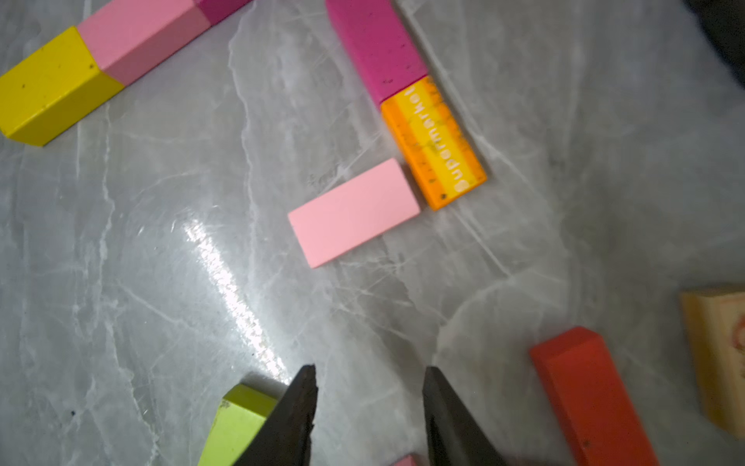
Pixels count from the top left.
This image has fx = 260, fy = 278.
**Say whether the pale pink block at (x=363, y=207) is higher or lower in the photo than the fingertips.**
Higher.

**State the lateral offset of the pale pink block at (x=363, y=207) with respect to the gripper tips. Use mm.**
Left 4 millimetres.

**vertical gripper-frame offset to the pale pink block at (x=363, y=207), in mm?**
Up 40 millimetres.

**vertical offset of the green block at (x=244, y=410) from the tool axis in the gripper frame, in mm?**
Down 39 millimetres.

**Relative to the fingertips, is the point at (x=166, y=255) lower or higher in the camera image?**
Higher.

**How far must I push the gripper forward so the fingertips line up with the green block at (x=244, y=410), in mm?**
13 millimetres.

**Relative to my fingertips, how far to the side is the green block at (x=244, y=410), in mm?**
Left 60 millimetres.

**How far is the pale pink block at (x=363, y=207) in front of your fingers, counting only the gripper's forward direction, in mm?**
58 millimetres.

